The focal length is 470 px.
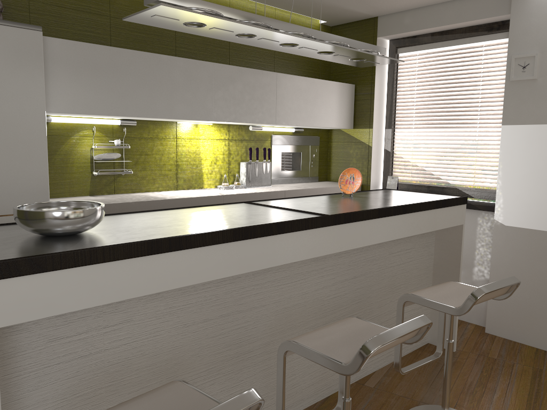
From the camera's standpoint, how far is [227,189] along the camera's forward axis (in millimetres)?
3936

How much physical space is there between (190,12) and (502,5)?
2.82m

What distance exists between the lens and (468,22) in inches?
152

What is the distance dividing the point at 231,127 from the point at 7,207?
6.56ft

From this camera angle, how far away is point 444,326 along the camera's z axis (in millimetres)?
2675

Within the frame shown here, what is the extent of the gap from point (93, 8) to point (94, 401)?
8.42 feet

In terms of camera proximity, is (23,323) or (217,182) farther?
(217,182)

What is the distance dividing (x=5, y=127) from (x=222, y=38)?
1254 millimetres

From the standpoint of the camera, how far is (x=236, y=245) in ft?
6.33

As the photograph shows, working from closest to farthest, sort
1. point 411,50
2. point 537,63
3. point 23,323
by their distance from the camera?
point 23,323 → point 537,63 → point 411,50

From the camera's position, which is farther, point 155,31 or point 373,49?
point 155,31

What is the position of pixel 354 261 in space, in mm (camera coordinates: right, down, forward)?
(484, 337, 2830)

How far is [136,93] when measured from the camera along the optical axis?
3.13 meters

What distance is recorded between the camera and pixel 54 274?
1446 mm

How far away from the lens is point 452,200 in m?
3.15

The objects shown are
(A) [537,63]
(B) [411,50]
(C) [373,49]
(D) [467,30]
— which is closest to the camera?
(C) [373,49]

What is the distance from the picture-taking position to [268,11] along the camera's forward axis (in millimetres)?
4252

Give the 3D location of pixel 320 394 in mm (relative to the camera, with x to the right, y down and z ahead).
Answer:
(271, 1100, 2744)

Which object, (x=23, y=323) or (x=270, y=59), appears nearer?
(x=23, y=323)

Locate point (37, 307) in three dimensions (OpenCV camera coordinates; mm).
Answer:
(-709, 307, 1424)

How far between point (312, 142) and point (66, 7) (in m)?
2.53

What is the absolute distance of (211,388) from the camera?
2.18 metres

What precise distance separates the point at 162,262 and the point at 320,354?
652 mm
